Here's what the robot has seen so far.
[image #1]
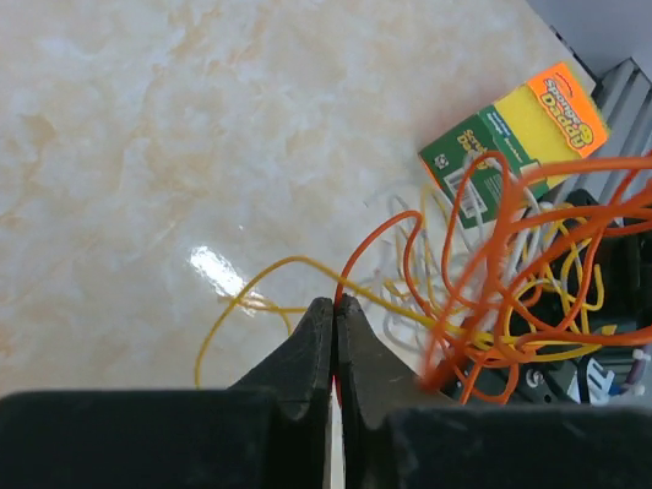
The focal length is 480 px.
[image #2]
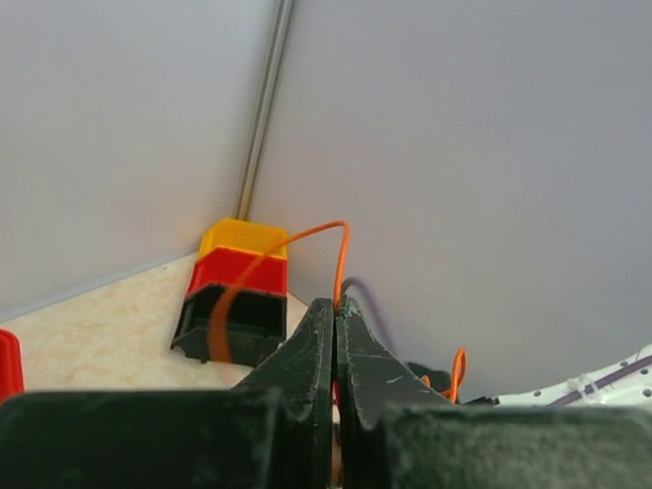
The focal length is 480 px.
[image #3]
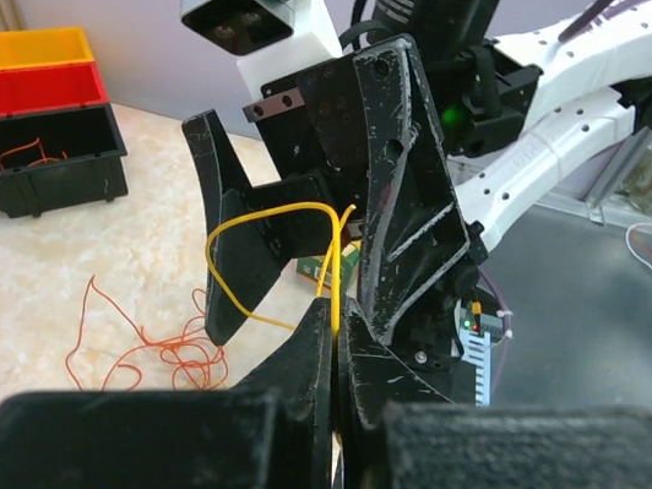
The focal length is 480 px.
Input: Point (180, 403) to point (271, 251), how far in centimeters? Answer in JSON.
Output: {"estimate_cm": 24.7}
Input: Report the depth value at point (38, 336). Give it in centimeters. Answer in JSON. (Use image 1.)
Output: {"estimate_cm": 23.6}
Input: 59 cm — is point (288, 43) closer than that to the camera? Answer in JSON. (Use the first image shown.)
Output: {"estimate": true}
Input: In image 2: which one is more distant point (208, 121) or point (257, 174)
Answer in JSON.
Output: {"estimate": "point (257, 174)"}
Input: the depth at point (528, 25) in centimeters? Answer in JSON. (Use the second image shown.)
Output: {"estimate_cm": 67.8}
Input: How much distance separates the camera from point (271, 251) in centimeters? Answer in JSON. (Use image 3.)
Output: {"estimate_cm": 28.0}
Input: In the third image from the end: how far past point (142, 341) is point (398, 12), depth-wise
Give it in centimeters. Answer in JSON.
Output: {"estimate_cm": 14.1}
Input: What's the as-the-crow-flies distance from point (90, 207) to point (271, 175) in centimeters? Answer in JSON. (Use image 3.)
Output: {"estimate_cm": 25.7}
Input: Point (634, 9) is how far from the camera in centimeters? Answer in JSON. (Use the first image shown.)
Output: {"estimate_cm": 48.6}
